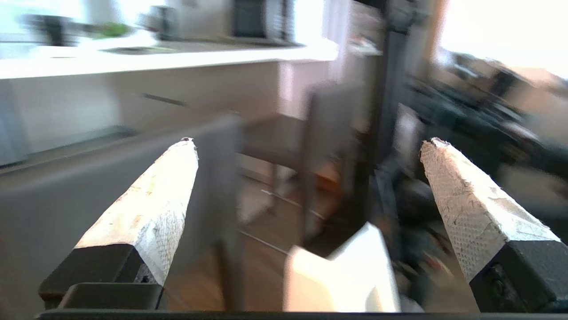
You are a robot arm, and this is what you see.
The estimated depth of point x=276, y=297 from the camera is 112 centimetres.
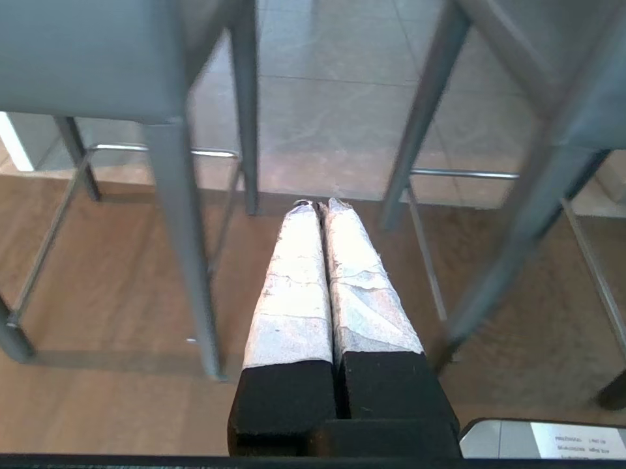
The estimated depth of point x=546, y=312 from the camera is 89 centimetres.
